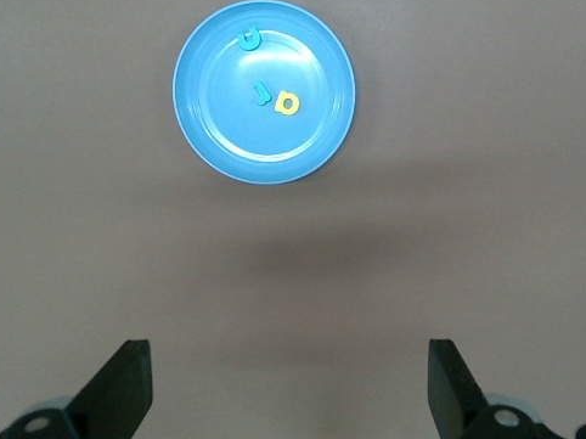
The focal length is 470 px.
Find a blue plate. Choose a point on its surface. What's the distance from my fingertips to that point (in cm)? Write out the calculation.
Where the fingertips would meet: at (291, 350), depth ≈ 16.4 cm
Blue plate: at (264, 82), depth ≈ 52.6 cm
Forward = object depth - fingertip depth = 52.6 - 16.4 = 36.2 cm
Right of the fingertips ≈ -5.3 cm
Down from the fingertips ≈ -16.2 cm
Distance = √(forward² + right² + down²) = √(36.2² + (-5.3)² + (-16.2)²) = 40.0 cm
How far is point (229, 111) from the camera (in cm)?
53.1
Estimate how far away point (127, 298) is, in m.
0.581
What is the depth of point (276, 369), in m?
0.598
